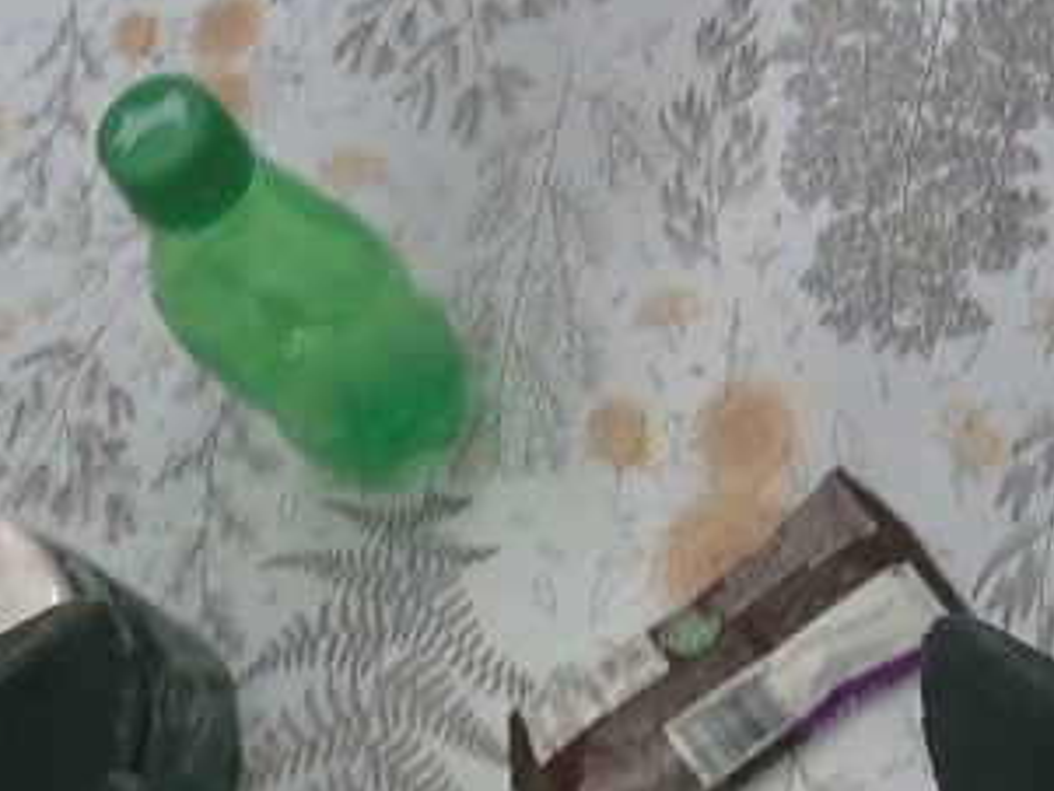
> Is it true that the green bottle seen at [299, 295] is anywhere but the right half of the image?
yes
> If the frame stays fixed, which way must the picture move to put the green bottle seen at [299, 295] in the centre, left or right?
right
